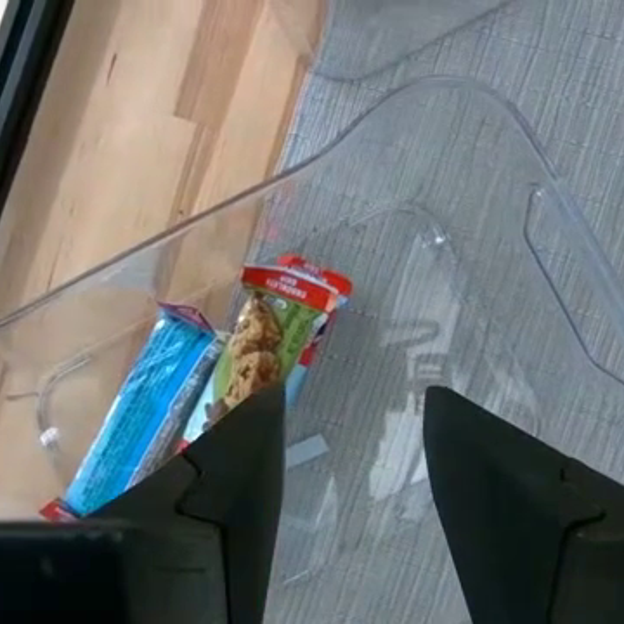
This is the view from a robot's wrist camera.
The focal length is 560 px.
Question: If this photo is mirrored horizontally, which side of the blue bar @ x=139, y=408 will the red-edged Chewy bar @ x=269, y=335 be on, right or left?
1. right 2. left
Answer: 2

Question: If a scanner moves across this frame left to right, which of the red-edged Chewy bar @ x=269, y=335 or the blue bar @ x=139, y=408 gets scanned earlier?
1. the blue bar 2. the red-edged Chewy bar
Answer: 1

